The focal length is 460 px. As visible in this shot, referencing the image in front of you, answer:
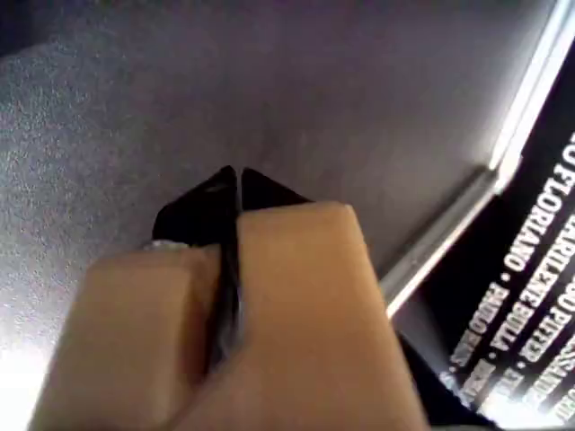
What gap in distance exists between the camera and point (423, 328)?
882 mm
